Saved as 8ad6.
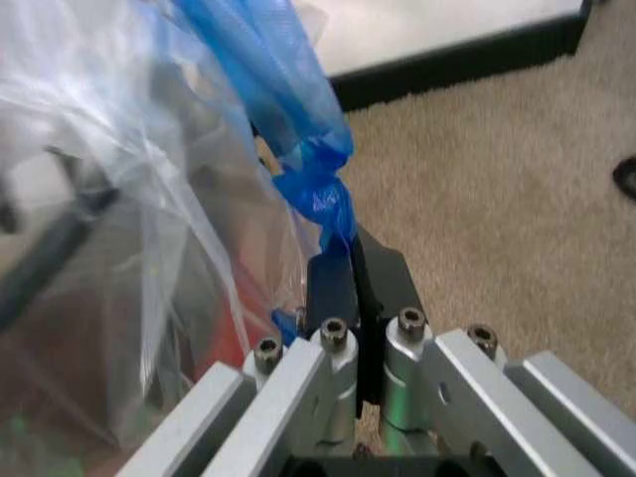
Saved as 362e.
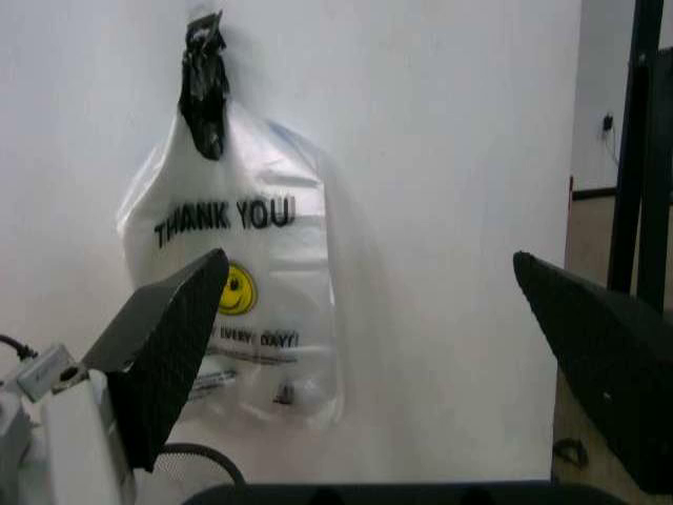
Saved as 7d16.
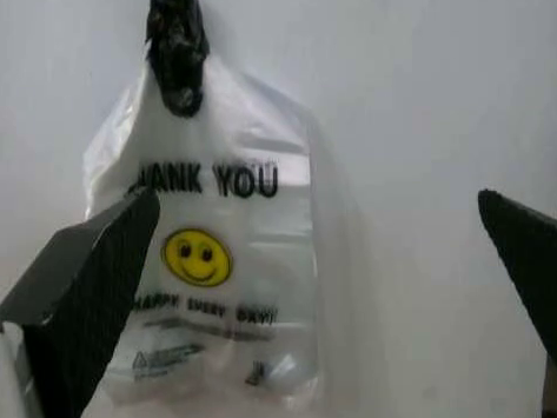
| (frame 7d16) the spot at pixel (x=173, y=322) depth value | 564 mm |
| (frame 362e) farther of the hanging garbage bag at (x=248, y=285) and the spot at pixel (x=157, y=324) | the hanging garbage bag at (x=248, y=285) |
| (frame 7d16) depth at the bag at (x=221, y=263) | 512 mm |
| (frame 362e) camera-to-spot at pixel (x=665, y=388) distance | 70 mm |
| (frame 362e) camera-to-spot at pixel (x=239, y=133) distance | 471 mm |
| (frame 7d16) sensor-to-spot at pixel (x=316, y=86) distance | 500 mm |
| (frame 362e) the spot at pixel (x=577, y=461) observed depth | 662 mm |
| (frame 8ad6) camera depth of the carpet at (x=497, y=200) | 378 mm |
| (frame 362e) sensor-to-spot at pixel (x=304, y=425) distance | 505 mm |
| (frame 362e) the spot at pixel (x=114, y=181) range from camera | 524 mm |
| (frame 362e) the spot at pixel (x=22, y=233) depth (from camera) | 550 mm |
